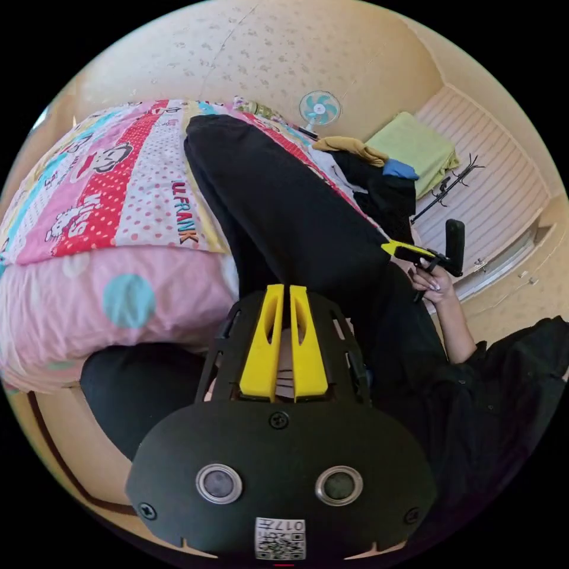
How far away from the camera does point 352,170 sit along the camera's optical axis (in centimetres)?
62.8

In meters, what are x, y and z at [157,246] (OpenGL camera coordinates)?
(-0.187, 0.063, -0.192)

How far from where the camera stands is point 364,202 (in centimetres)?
62.8

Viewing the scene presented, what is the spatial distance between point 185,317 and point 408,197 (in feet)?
3.462

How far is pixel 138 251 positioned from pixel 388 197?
3.015 ft

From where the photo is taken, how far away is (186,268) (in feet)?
0.689

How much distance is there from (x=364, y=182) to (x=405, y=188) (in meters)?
0.243

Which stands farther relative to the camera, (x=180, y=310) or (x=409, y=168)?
(x=409, y=168)

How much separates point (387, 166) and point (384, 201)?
0.845 feet

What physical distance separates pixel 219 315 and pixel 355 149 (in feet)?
2.869

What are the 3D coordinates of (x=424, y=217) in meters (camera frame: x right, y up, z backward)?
(1.833, 0.986, -1.674)

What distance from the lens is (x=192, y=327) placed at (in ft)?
0.729

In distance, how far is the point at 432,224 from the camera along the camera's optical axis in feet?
5.304

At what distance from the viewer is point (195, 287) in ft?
0.701

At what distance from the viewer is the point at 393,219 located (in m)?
0.634

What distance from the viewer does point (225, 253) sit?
0.245m

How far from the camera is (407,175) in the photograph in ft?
2.038

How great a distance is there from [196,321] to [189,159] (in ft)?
1.285

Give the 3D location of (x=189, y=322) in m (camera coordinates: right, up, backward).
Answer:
(-0.141, -0.046, -0.215)
